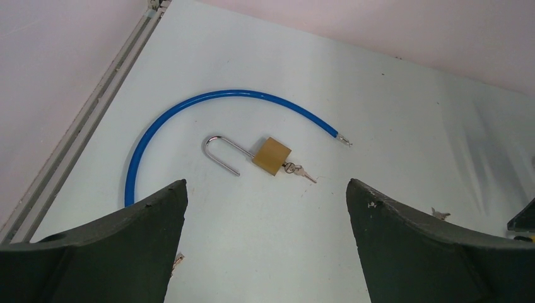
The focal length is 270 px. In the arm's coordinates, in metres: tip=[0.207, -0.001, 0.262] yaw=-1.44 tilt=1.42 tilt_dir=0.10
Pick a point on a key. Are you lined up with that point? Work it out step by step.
Key: at (299, 172)
Going straight down, the gripper lands at: (231, 263)
Error right in the image ≈ 0.104 m
Error up in the image ≈ 0.148 m
Image right, in the arm's axes = (cos(yaw), sin(yaw)) = (cos(-1.44), sin(-1.44)) = (0.130, -0.991)
Image up, in the arm's axes = (-sin(yaw), cos(yaw)) = (0.991, 0.130)
Move = error right × image right + error up × image up = 0.104 × (0.130, -0.991) + 0.148 × (0.991, 0.130) = (0.160, -0.084) m
New position = tip + move = (0.207, -0.001) + (0.160, -0.084) = (0.367, -0.085) m
Distance to move = √(0.160² + (-0.084)²) = 0.181 m
Lined up (within 0.02 m)? 0.181 ≥ 0.02, so no
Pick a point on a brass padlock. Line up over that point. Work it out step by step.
Brass padlock: at (272, 156)
Going straight down, the gripper lands at: (231, 263)
Error right in the image ≈ 0.054 m
Error up in the image ≈ 0.165 m
Image right, in the arm's axes = (cos(yaw), sin(yaw)) = (cos(-1.44), sin(-1.44)) = (0.130, -0.991)
Image up, in the arm's axes = (-sin(yaw), cos(yaw)) = (0.991, 0.130)
Move = error right × image right + error up × image up = 0.054 × (0.130, -0.991) + 0.165 × (0.991, 0.130) = (0.171, -0.032) m
New position = tip + move = (0.207, -0.001) + (0.171, -0.032) = (0.378, -0.033) m
Distance to move = √(0.171² + (-0.032)²) = 0.174 m
Lined up already (within 0.02 m)? 0.174 ≥ 0.02, so no
